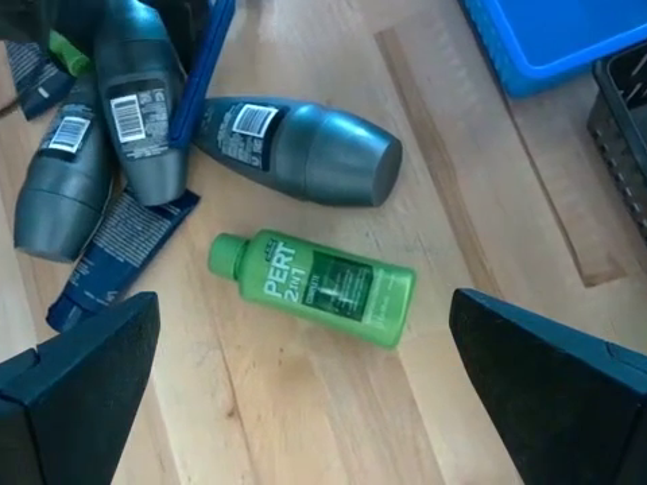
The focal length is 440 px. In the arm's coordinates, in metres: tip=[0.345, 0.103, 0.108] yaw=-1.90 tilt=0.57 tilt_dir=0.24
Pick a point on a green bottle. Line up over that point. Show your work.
Green bottle: pixel (344, 290)
Spot straight below the gripper: (365, 304)
Error right in the image ≈ -0.009 m
Error up in the image ≈ 0.007 m
Image right, in the arm's axes = (cos(yaw), sin(yaw)) = (cos(-1.90), sin(-1.90)) = (-0.323, -0.946)
Image up, in the arm's axes = (-sin(yaw), cos(yaw)) = (0.946, -0.323)
Move = error right * image right + error up * image up = -0.009 * (-0.323, -0.946) + 0.007 * (0.946, -0.323) = (0.010, 0.006) m
New position = tip + move = (0.345, 0.103) + (0.010, 0.006) = (0.355, 0.109) m
Distance to move = sqrt(0.010^2 + 0.006^2) = 0.012 m
Lined up already (within 0.02 m)? 0.012 < 0.02, so yes
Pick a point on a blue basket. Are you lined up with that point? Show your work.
Blue basket: pixel (547, 38)
Spot straight below the gripper: (365, 304)
Error right in the image ≈ 0.085 m
Error up in the image ≈ 0.125 m
Image right, in the arm's axes = (cos(yaw), sin(yaw)) = (cos(-1.90), sin(-1.90)) = (-0.323, -0.946)
Image up, in the arm's axes = (-sin(yaw), cos(yaw)) = (0.946, -0.323)
Move = error right * image right + error up * image up = 0.085 * (-0.323, -0.946) + 0.125 * (0.946, -0.323) = (0.091, -0.121) m
New position = tip + move = (0.345, 0.103) + (0.091, -0.121) = (0.436, -0.018) m
Distance to move = sqrt(0.091^2 + (-0.121)^2) = 0.151 m
Lined up (within 0.02 m)? 0.151 >= 0.02, so no
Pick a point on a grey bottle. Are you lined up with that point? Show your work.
Grey bottle: pixel (301, 147)
Spot straight below the gripper: (365, 304)
Error right in the image ≈ -0.024 m
Error up in the image ≈ 0.069 m
Image right, in the arm's axes = (cos(yaw), sin(yaw)) = (cos(-1.90), sin(-1.90)) = (-0.323, -0.946)
Image up, in the arm's axes = (-sin(yaw), cos(yaw)) = (0.946, -0.323)
Move = error right * image right + error up * image up = -0.024 * (-0.323, -0.946) + 0.069 * (0.946, -0.323) = (0.073, 0.000) m
New position = tip + move = (0.345, 0.103) + (0.073, 0.000) = (0.418, 0.103) m
Distance to move = sqrt(0.073^2 + 0.000^2) = 0.073 m
Lined up (within 0.02 m)? 0.073 >= 0.02, so no
